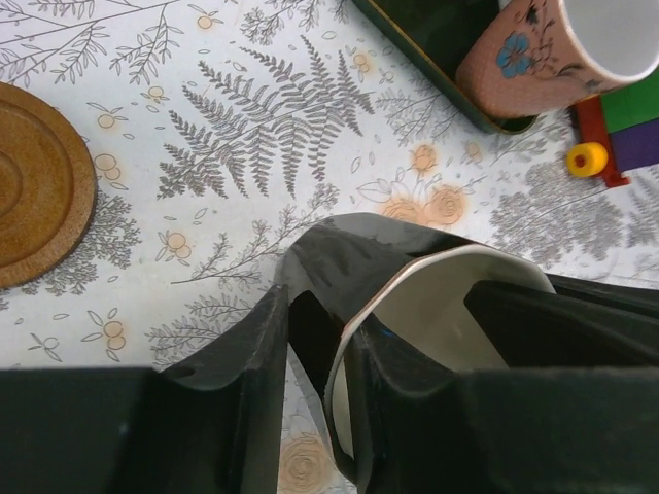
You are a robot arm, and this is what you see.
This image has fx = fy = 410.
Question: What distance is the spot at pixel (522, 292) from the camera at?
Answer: It's roughly 12.7 cm from the lens.

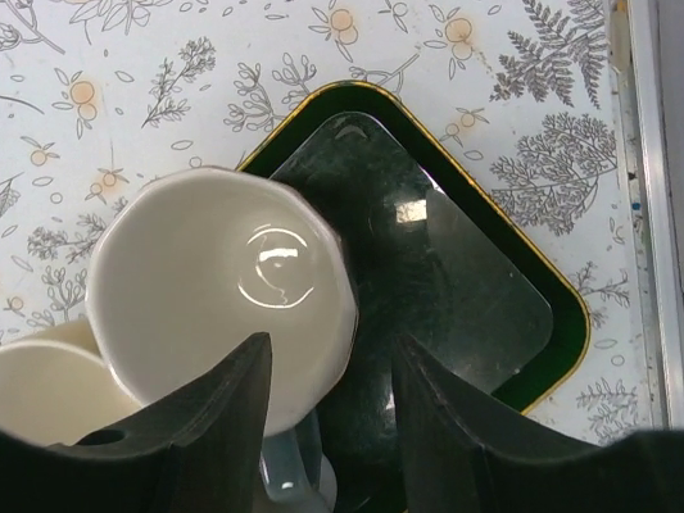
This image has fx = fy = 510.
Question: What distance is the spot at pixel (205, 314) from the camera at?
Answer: It's roughly 18.5 cm from the lens.

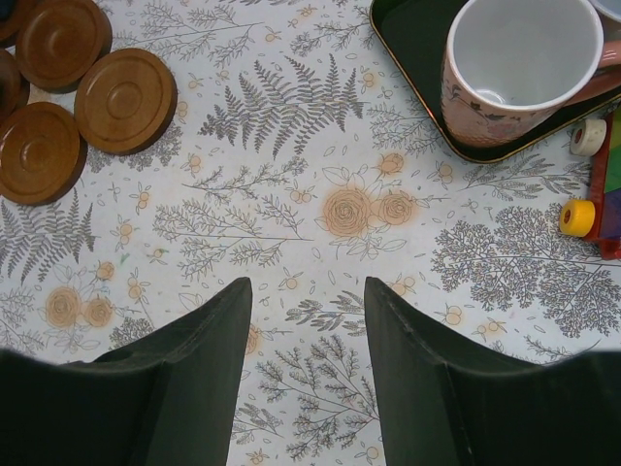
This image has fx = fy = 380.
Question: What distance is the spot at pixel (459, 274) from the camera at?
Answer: It's roughly 30.3 cm from the lens.

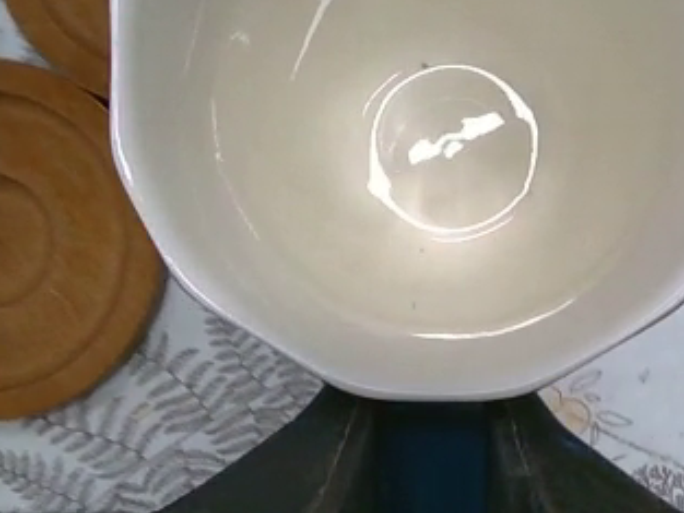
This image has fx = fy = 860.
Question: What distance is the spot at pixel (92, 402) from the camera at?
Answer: It's roughly 27.8 cm from the lens.

